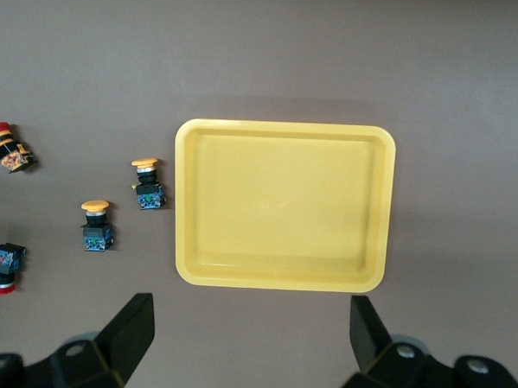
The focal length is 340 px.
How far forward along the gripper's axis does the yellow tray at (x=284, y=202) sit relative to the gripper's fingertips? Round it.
About 38 cm
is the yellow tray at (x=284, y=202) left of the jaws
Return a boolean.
False
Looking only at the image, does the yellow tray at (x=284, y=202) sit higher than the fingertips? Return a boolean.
True
